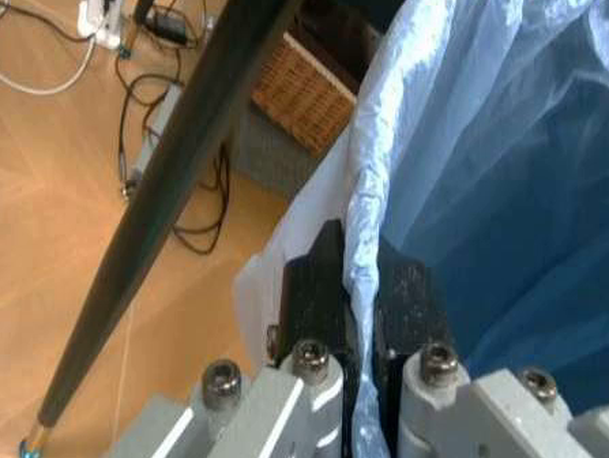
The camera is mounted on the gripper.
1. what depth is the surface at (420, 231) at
7.8 in
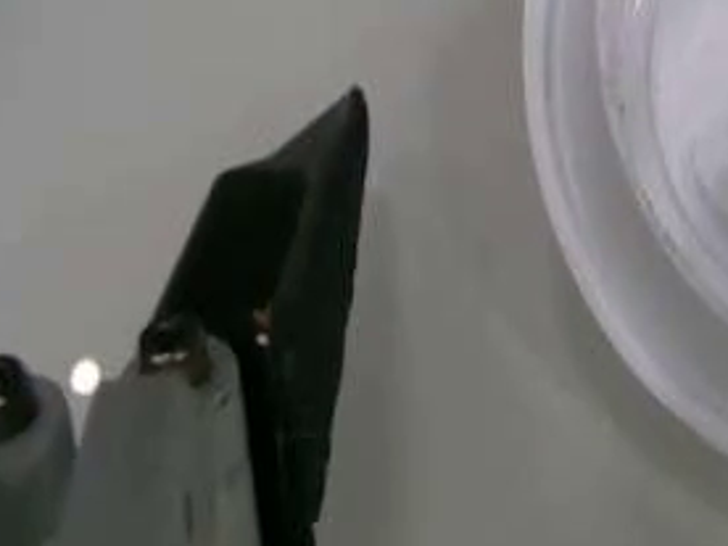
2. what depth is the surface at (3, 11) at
5.9 in
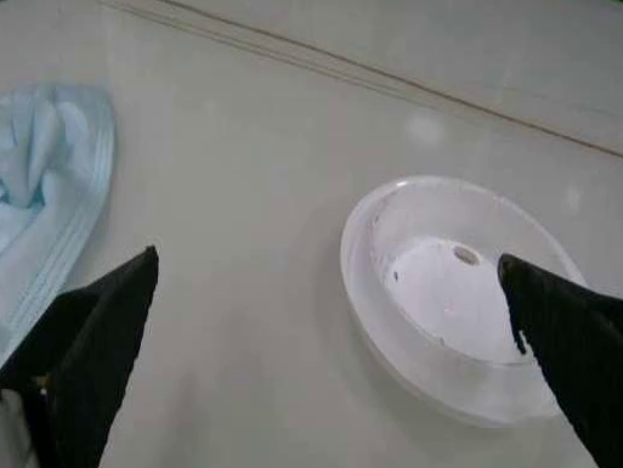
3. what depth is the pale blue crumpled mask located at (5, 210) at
5.6 in
